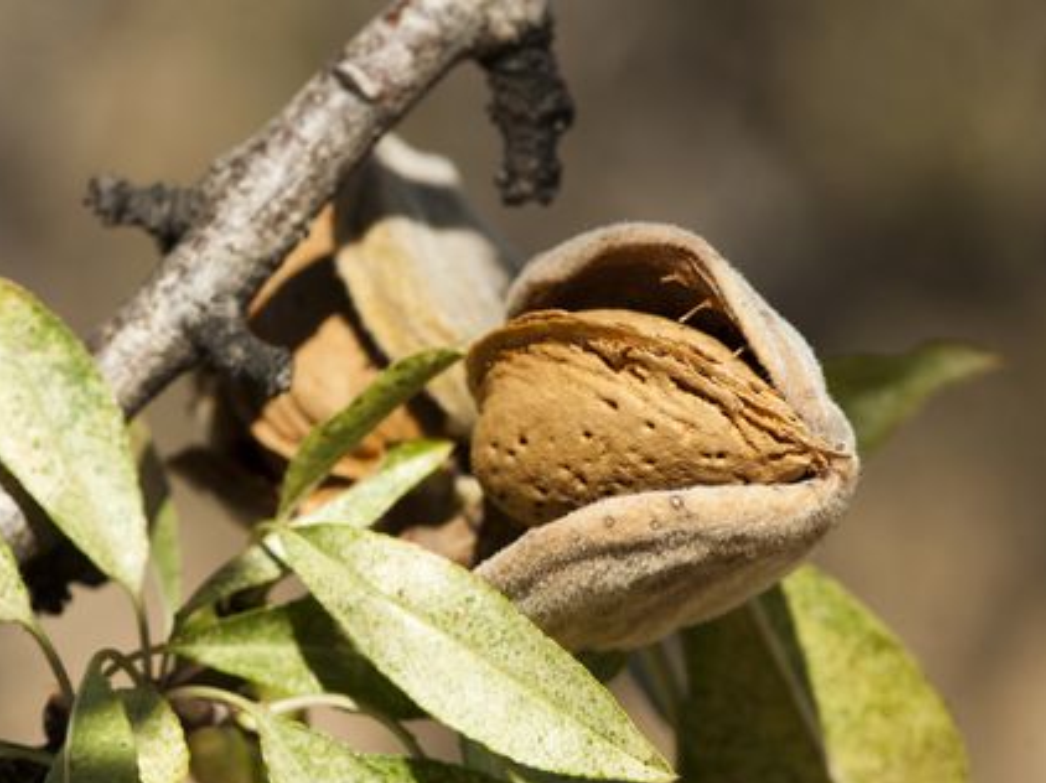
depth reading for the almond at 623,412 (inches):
9.4
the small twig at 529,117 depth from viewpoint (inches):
11.7
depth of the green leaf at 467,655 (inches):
9.1
